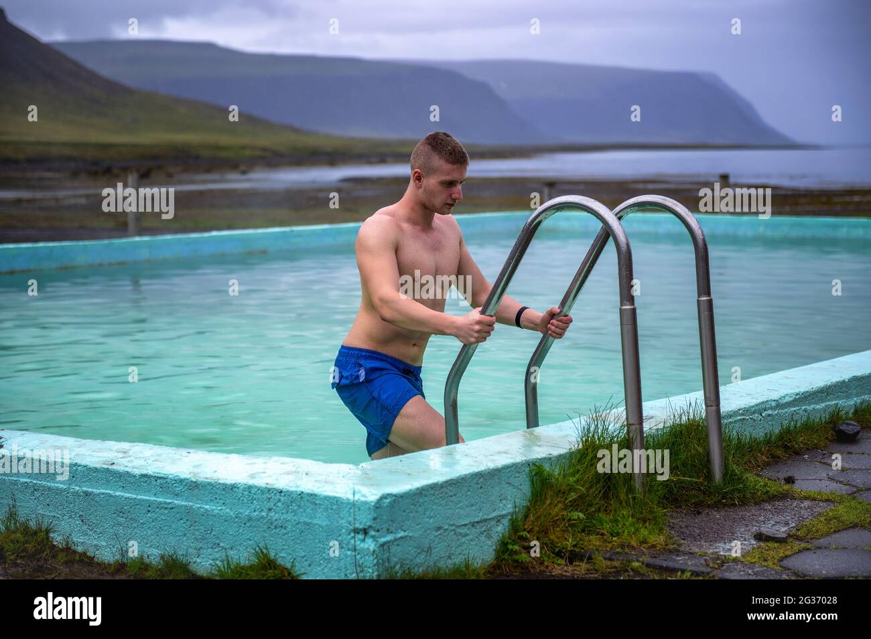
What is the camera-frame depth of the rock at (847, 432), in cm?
416.0
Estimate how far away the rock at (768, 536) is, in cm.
306.4
